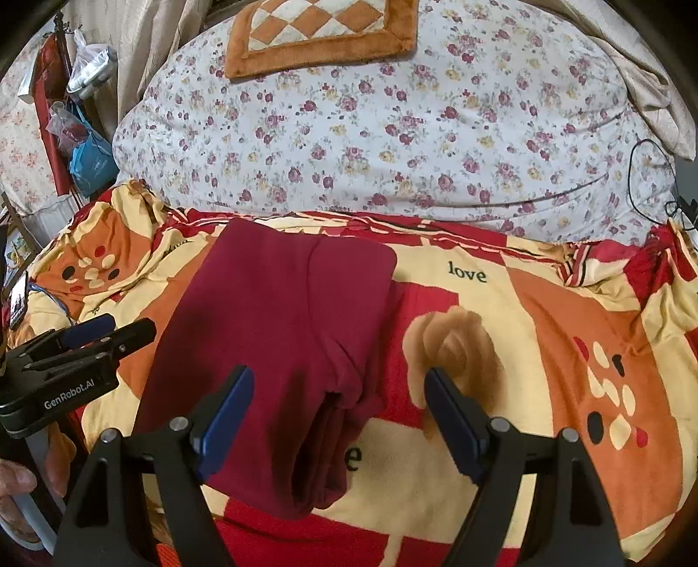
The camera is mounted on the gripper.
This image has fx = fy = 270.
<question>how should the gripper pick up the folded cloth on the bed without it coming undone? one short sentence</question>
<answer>grip all the folded layers together and lift it slowly.</answer>
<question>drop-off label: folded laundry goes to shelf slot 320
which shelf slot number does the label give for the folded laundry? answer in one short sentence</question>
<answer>the folded laundry goes to shelf slot 320.</answer>
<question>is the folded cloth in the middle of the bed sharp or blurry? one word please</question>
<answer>sharp</answer>
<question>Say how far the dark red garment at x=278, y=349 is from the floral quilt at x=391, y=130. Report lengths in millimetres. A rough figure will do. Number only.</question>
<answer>402</answer>
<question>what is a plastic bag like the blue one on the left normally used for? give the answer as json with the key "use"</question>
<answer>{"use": "carrying or storing things"}</answer>
